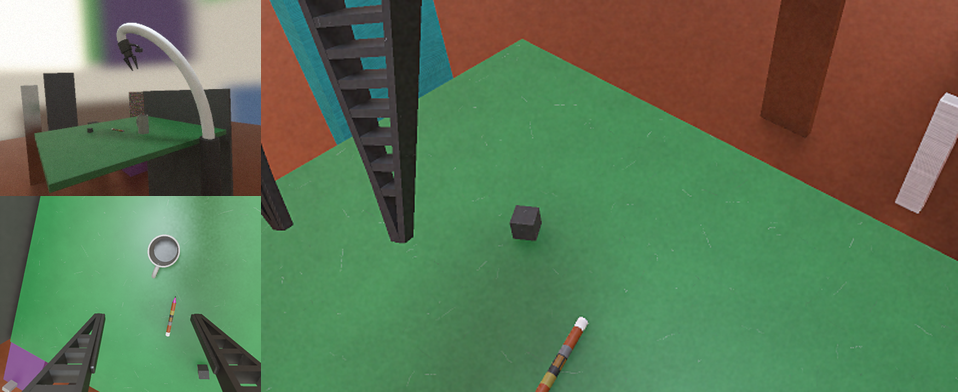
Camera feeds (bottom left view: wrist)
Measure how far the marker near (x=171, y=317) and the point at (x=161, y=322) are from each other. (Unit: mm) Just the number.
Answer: 37
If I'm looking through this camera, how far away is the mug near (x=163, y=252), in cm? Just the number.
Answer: 46.8
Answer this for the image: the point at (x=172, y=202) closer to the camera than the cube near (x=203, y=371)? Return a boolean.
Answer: True
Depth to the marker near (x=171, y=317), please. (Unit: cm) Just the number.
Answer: 50.2
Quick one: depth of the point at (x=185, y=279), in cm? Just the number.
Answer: 47.6
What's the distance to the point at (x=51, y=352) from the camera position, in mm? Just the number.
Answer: 655
